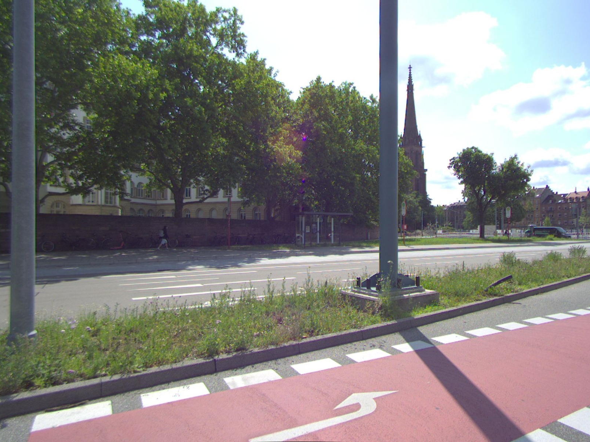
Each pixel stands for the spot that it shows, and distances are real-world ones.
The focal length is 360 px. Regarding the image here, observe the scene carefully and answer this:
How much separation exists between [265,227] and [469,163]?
26838 mm

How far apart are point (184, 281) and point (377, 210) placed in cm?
650

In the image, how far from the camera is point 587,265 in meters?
11.5

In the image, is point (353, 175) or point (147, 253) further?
point (353, 175)

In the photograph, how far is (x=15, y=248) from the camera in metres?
3.70

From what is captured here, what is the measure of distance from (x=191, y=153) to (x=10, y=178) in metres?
22.1

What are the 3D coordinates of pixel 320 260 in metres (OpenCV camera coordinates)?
(1.24, 1.87, 17.66)

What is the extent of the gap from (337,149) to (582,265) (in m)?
27.6

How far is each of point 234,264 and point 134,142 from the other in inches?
344

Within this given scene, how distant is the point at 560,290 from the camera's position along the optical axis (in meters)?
8.12

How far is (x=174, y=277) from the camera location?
1147cm

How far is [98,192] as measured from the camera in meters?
50.2

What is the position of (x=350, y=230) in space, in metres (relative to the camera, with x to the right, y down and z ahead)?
(7.90, 1.35, 51.42)

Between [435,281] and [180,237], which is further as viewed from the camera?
[180,237]

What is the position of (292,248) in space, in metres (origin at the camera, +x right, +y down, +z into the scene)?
(-0.13, 1.71, 23.50)

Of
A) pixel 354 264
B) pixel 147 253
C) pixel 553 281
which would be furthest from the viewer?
pixel 147 253

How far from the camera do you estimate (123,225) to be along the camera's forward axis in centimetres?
2514

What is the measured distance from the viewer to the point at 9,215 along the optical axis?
12.1ft

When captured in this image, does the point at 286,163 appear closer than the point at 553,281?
No

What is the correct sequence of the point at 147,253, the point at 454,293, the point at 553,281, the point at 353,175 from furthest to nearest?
the point at 353,175
the point at 147,253
the point at 553,281
the point at 454,293

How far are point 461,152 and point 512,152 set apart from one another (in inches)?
214

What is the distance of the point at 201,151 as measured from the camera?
1054 inches

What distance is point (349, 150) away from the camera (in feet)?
123
